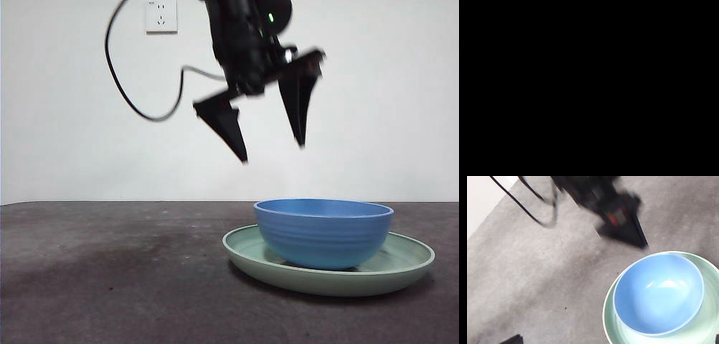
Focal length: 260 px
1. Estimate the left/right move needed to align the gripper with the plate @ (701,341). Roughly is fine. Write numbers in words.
Five inches right.
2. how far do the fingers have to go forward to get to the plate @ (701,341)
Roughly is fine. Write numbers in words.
Eight inches.
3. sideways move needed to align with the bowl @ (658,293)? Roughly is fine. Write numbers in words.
Three inches right.
